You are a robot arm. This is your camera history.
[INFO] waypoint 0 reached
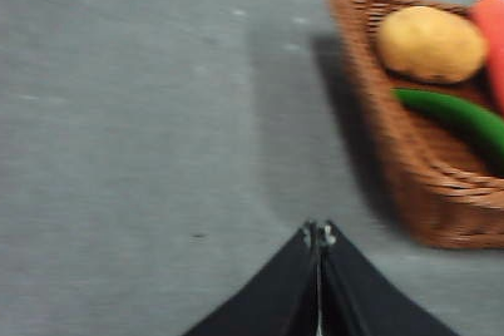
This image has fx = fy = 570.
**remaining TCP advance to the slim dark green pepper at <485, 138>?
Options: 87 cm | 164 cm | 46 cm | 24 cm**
24 cm

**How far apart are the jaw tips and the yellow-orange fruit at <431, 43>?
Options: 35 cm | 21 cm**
35 cm

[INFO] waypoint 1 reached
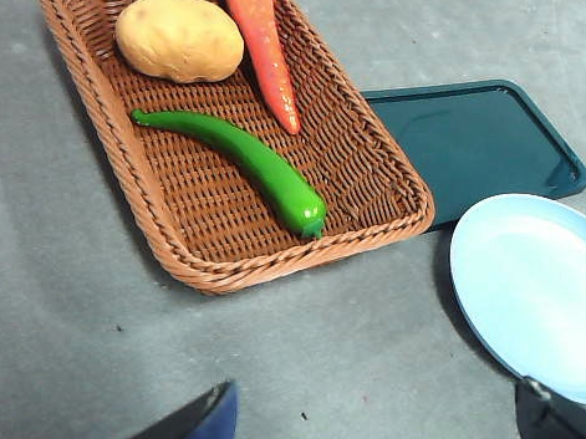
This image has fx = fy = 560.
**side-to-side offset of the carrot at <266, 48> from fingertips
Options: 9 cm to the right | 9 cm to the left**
9 cm to the left

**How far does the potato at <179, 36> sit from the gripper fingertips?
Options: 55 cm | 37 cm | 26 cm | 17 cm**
37 cm

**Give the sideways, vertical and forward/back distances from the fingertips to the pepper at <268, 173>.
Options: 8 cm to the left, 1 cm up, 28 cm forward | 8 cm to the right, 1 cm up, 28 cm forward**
8 cm to the left, 1 cm up, 28 cm forward

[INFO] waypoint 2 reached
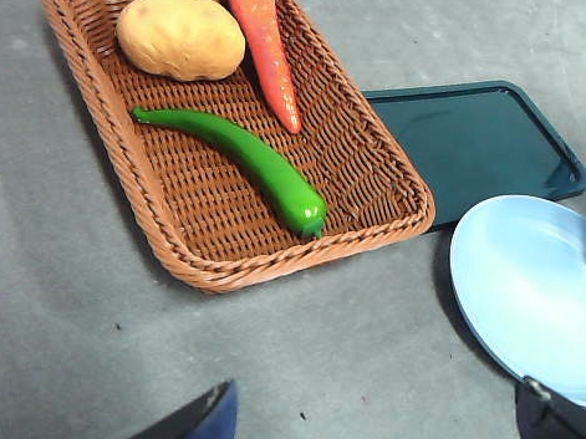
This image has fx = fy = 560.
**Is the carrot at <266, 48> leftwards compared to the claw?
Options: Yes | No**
Yes

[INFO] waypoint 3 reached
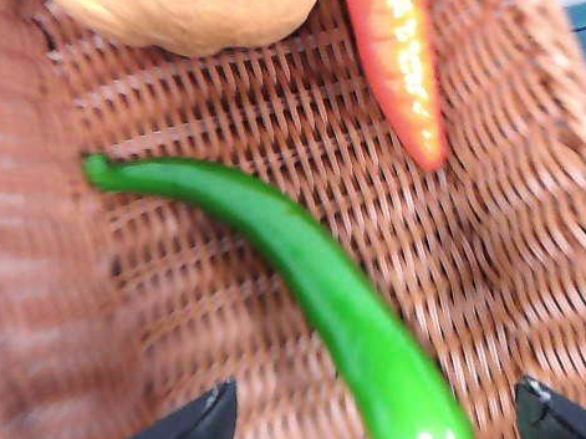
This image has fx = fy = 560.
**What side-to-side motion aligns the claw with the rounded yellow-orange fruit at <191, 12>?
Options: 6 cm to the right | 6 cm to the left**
6 cm to the left

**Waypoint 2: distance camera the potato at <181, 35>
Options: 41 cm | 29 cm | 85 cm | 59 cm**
41 cm

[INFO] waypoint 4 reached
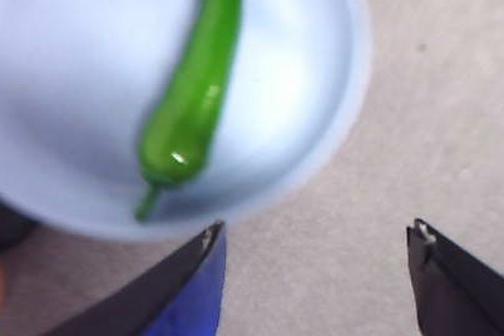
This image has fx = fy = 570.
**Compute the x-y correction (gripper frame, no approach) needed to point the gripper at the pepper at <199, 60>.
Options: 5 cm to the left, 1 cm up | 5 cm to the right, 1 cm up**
5 cm to the left, 1 cm up

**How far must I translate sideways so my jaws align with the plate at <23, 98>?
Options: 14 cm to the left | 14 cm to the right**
14 cm to the left

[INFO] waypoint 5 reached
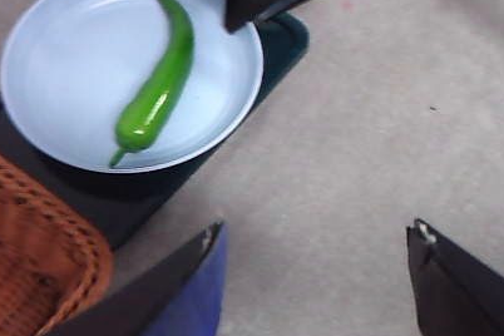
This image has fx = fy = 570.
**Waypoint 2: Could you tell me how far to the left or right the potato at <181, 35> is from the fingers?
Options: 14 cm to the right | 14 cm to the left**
14 cm to the left

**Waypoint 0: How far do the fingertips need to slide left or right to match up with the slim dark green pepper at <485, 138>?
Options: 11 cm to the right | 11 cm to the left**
11 cm to the right

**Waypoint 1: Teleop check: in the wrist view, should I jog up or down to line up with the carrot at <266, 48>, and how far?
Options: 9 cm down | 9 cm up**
9 cm up

